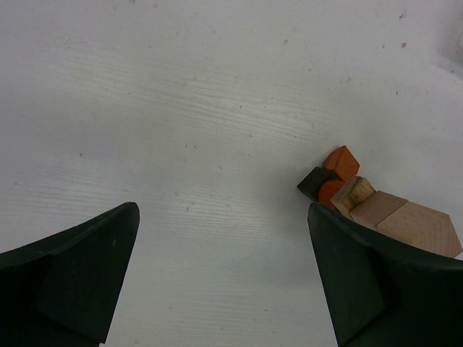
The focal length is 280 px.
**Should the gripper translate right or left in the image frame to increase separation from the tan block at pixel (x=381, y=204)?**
left

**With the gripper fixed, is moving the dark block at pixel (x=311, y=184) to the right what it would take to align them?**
no

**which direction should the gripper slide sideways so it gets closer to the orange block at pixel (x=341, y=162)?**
right

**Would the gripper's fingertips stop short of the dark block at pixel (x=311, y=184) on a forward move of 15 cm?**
no

